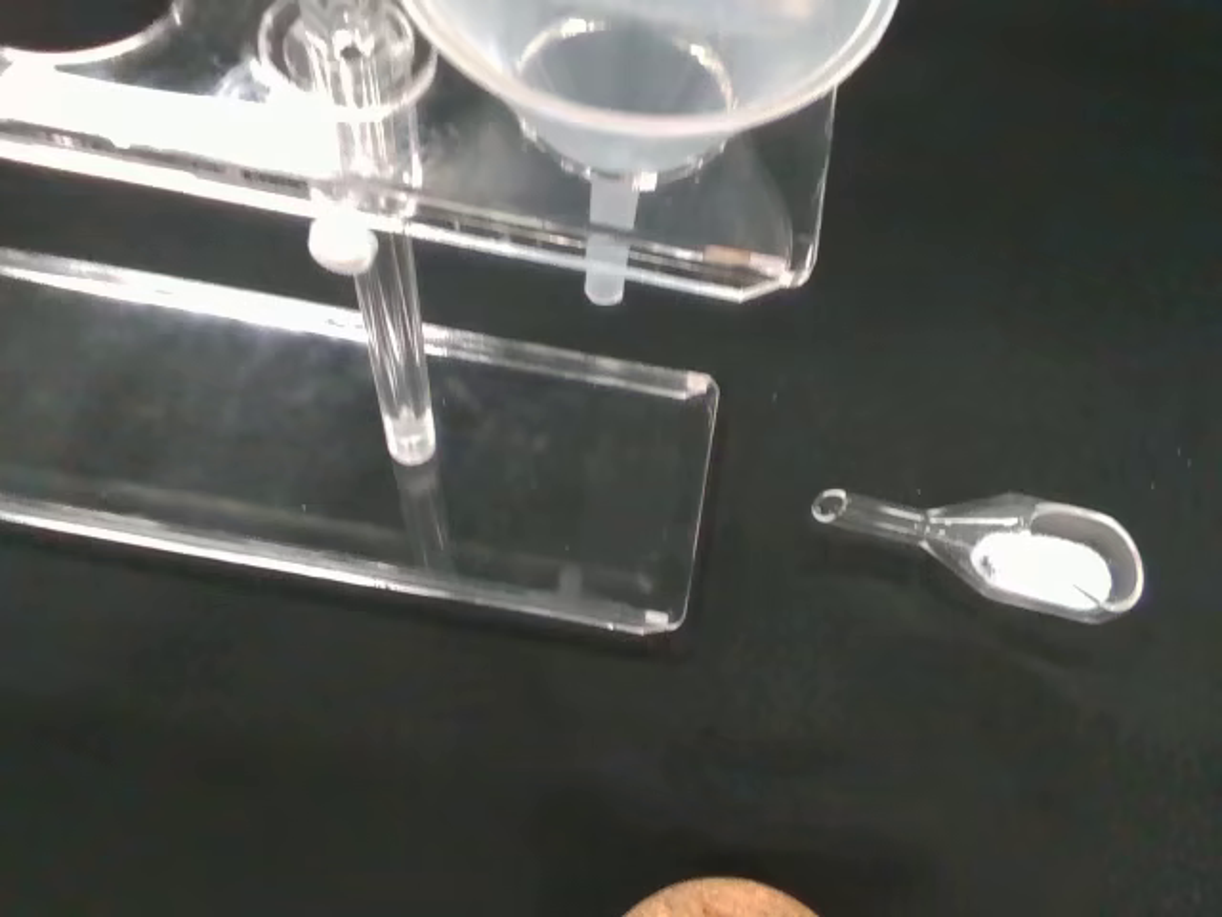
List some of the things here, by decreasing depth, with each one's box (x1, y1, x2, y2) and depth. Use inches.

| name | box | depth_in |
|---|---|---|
| clear acrylic rack | [0, 0, 895, 636] | 15.3 |
| glass weighing scoop | [811, 489, 1144, 623] | 15.2 |
| white powder | [972, 533, 1113, 611] | 15.2 |
| glass weighing scoop | [405, 0, 897, 304] | 9.4 |

